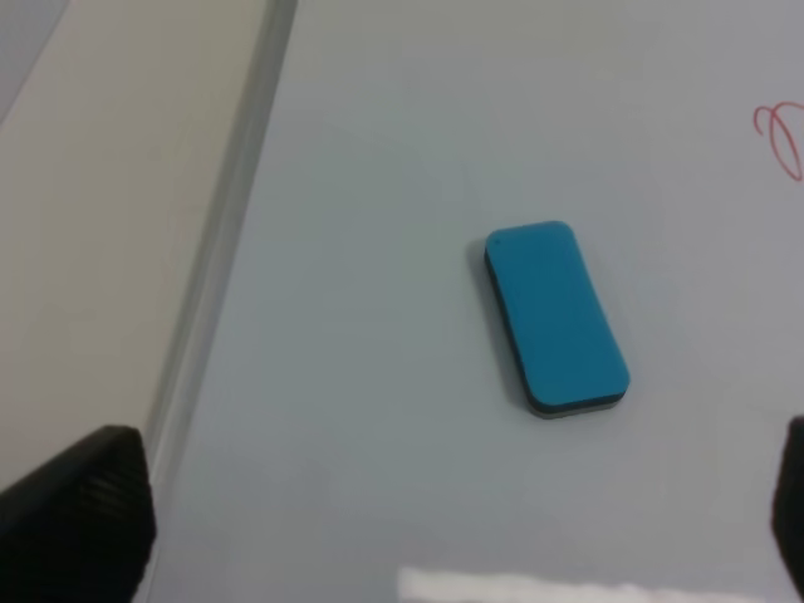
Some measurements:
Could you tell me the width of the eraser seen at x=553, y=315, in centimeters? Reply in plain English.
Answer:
The eraser seen at x=553, y=315 is approximately 5.1 cm in width.
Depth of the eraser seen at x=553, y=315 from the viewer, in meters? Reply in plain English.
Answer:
The eraser seen at x=553, y=315 has a depth from the camera of 0.396 m.
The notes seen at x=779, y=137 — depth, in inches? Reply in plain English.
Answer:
From the viewpoint of this photo, the notes seen at x=779, y=137 is 18.5 in away.
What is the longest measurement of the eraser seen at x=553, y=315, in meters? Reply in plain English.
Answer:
Lengthwise, the eraser seen at x=553, y=315 comes in at around 0.108 m.
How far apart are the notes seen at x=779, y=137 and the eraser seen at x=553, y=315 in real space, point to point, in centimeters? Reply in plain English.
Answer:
Taking depth into account, the notes seen at x=779, y=137 and the eraser seen at x=553, y=315 are 20.0 cm apart.
